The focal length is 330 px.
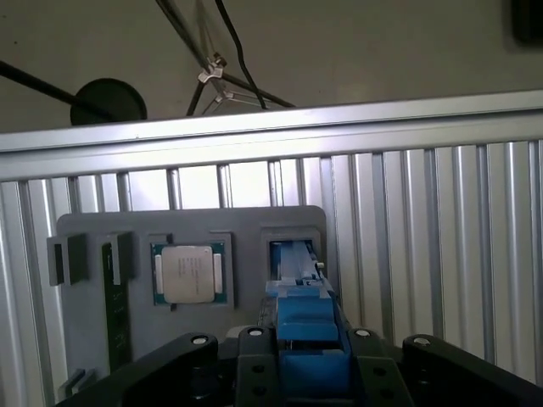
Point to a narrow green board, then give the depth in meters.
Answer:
(115, 310), 0.240 meters

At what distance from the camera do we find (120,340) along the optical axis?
0.24 meters

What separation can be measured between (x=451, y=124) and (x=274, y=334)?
0.23 meters

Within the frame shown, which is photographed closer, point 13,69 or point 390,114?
point 390,114

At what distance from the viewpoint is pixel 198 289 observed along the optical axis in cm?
24.0

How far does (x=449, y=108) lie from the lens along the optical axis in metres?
0.25

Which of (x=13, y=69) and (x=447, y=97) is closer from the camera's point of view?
(x=447, y=97)

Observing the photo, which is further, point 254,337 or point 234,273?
point 234,273

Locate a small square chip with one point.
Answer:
(192,273)

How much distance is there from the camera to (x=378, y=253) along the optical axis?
259mm

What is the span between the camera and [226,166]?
258 millimetres

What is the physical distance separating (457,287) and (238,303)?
17.2 cm

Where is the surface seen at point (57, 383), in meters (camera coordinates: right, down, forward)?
(-0.175, 0.145, 0.267)

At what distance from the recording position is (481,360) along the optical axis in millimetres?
90

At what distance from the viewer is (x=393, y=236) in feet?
0.85

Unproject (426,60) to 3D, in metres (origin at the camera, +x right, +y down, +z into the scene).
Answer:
(0.488, -0.462, 1.049)

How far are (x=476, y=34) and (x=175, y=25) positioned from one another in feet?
3.29

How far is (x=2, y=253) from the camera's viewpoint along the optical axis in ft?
0.86

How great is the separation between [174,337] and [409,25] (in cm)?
115.7
